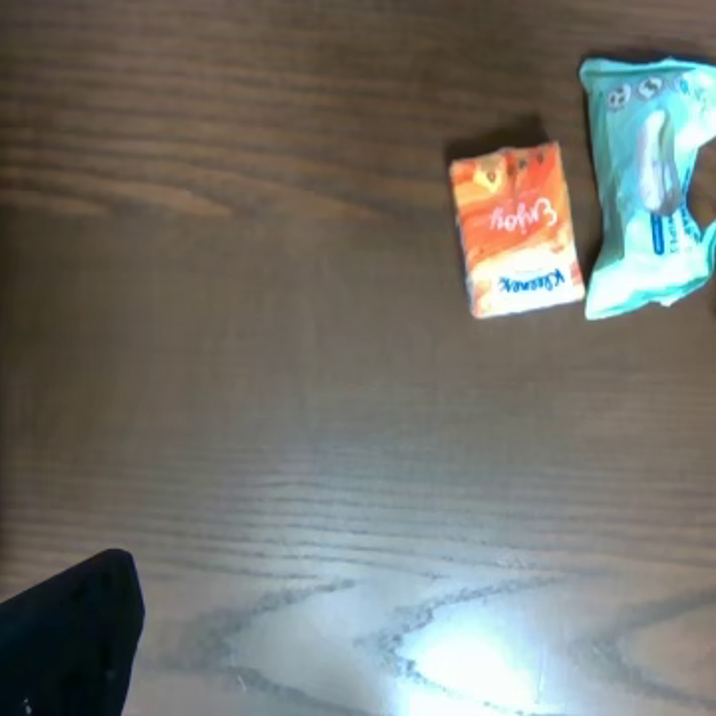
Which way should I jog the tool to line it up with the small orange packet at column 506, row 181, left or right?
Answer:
right
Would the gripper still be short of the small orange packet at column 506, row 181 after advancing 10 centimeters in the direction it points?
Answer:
yes
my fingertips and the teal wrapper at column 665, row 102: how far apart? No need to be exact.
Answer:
26 centimeters
